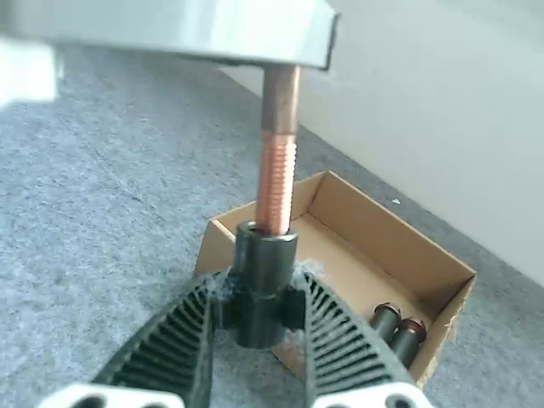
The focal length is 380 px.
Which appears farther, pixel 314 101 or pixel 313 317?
pixel 314 101

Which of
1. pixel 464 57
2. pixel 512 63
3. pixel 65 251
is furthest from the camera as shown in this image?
pixel 464 57

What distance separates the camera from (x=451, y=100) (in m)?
0.421

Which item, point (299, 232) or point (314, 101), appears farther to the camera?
point (314, 101)

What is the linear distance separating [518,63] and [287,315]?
0.386 meters

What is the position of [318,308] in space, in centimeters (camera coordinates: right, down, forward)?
(1.0, 2.8, 10.4)

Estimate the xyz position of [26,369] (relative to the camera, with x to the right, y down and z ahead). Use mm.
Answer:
(-128, 83, 192)

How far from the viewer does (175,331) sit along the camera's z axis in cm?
9.3

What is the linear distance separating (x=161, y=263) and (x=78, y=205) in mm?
81

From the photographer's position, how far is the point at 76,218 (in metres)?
0.281

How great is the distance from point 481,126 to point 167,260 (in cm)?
34.7

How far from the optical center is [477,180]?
428 mm

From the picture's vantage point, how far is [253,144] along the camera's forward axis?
464 mm

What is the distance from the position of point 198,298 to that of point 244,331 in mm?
18

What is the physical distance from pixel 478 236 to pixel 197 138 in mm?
341

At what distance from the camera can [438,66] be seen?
1.380 ft

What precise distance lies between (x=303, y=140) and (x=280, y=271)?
0.420m

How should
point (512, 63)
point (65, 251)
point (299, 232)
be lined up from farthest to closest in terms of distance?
point (512, 63), point (299, 232), point (65, 251)

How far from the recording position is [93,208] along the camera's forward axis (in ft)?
0.965

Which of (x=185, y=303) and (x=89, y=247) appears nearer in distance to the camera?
(x=185, y=303)

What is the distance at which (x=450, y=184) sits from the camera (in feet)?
1.466

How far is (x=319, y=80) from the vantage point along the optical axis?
0.519m

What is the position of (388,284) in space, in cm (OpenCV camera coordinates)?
(9.3, 7.0, 33.4)
